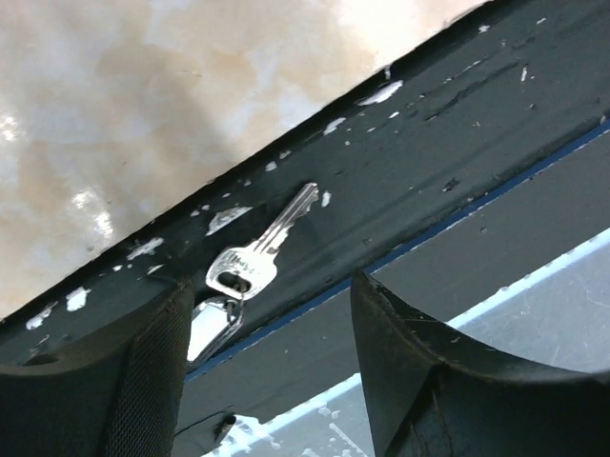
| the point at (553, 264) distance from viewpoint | 7.8 in |
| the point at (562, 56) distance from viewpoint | 5.6 in |
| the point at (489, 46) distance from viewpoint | 5.3 in |
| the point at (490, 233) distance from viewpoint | 6.9 in |
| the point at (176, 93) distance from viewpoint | 4.5 in |
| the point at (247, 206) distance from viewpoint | 5.5 in |
